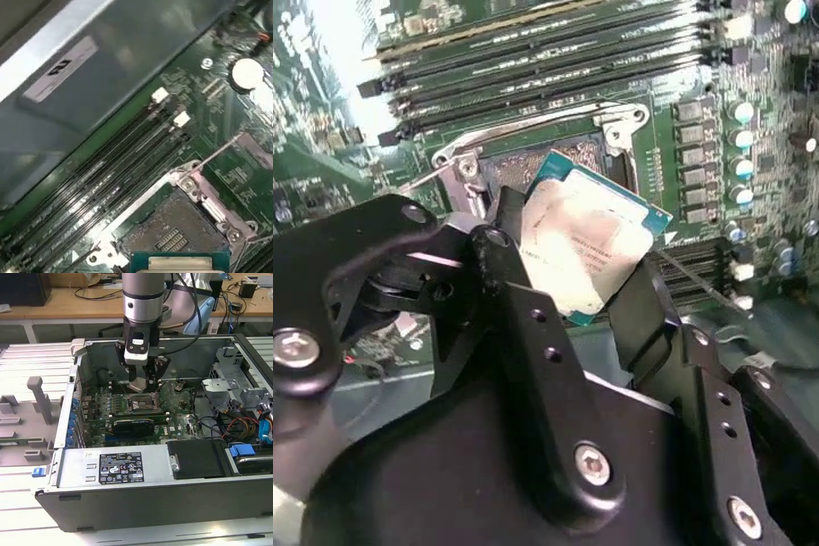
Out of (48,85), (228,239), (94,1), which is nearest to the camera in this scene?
(94,1)

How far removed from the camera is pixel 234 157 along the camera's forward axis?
0.23m

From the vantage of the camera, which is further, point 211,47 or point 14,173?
point 211,47

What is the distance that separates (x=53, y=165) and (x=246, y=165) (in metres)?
0.13

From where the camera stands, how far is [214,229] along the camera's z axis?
0.22 meters

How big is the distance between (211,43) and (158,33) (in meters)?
0.08

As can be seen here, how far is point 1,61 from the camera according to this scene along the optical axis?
87mm

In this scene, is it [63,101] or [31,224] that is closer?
[63,101]

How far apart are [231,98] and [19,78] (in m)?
0.17

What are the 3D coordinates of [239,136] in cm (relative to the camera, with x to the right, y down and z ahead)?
(7.0, 0.0, 22.8)

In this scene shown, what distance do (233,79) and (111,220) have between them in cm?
12.5

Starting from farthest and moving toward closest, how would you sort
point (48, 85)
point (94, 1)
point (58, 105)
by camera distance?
point (58, 105)
point (48, 85)
point (94, 1)

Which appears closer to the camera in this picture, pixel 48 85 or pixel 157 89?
pixel 48 85

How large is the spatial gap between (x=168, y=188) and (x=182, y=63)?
0.09 metres

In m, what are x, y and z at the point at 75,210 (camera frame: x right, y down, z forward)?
(-0.041, 0.051, 0.232)

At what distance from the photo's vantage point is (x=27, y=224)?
0.764 feet

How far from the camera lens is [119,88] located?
20.2 centimetres

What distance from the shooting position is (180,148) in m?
0.23

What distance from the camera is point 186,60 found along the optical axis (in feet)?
0.77

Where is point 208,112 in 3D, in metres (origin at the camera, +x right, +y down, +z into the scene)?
(0.049, -0.016, 0.231)

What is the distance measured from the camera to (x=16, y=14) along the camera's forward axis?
8.7 cm

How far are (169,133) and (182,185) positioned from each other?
0.115 feet

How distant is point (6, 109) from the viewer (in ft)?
0.38
